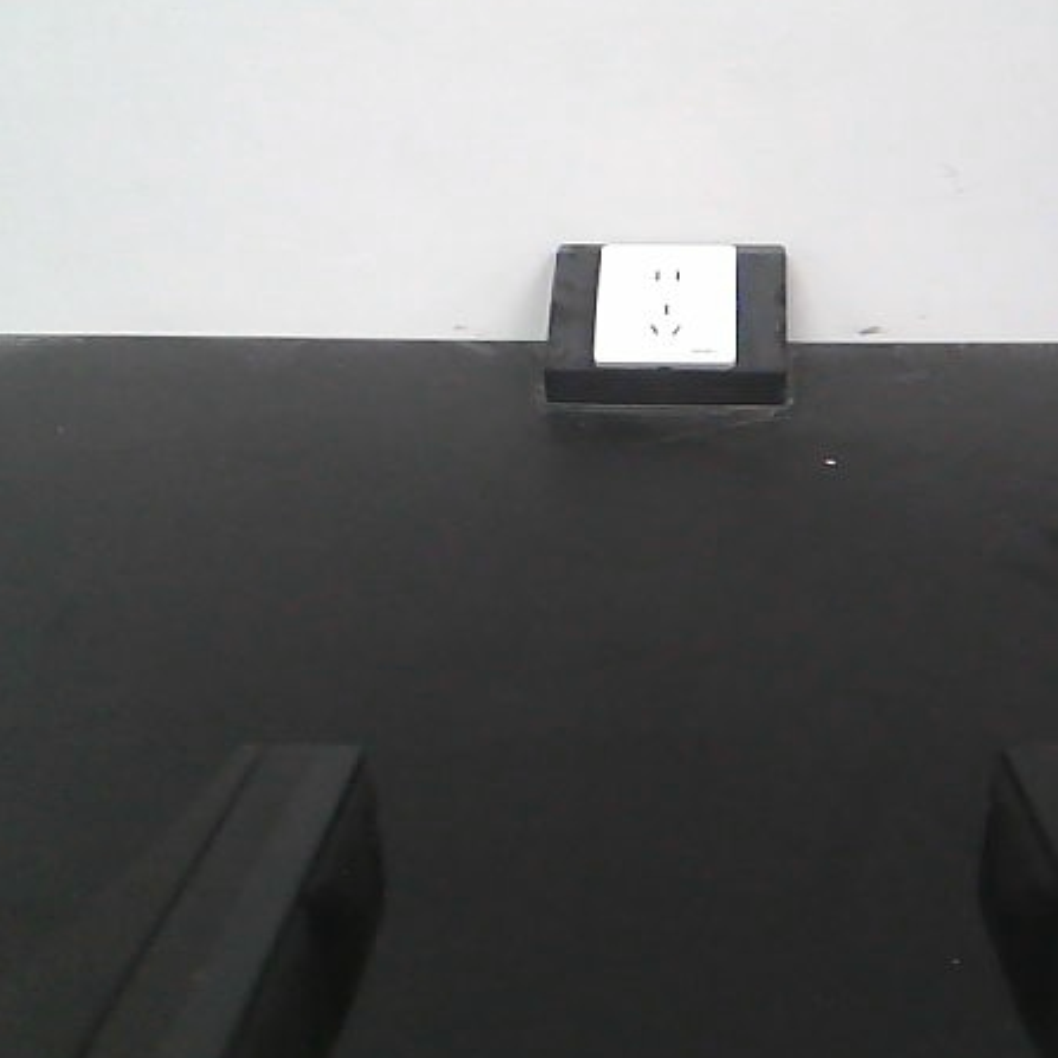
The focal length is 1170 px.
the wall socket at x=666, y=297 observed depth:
28 inches
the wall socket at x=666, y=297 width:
3 inches
